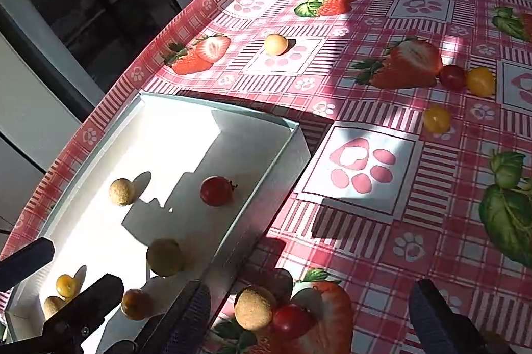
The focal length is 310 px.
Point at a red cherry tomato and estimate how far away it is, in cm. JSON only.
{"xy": [215, 189], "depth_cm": 20.8}
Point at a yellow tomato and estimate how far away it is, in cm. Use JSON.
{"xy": [436, 120], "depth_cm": 19.8}
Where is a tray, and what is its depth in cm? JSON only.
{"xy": [173, 141], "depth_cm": 27.4}
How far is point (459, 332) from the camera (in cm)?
7.8
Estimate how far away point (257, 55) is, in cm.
32.0
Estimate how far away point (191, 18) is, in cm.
34.5
